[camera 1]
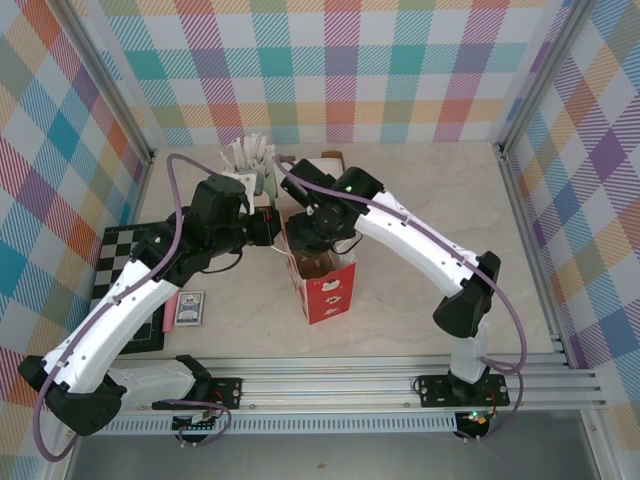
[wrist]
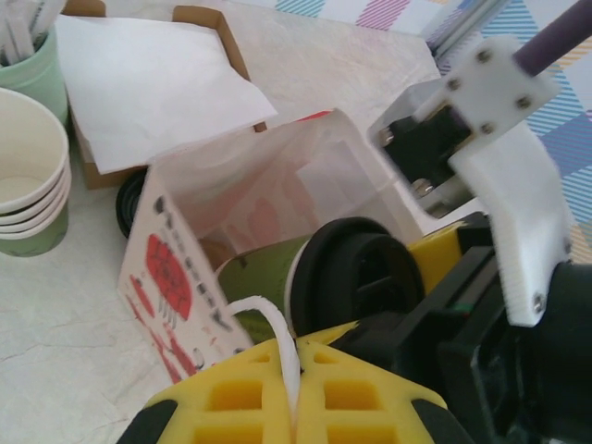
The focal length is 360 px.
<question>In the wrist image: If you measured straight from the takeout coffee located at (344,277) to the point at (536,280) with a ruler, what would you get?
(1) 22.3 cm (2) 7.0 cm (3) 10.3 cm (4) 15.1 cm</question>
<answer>2</answer>
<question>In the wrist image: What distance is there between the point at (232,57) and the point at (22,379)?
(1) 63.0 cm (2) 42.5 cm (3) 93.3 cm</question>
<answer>2</answer>
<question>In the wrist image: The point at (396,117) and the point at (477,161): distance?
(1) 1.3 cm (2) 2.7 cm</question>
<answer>2</answer>
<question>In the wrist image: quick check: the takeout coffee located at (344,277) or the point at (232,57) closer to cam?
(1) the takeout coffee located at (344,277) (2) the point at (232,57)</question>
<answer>1</answer>
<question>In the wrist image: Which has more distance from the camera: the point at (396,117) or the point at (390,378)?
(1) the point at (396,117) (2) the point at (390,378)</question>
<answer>1</answer>
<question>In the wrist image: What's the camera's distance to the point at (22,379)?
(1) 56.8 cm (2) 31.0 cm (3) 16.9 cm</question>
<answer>2</answer>
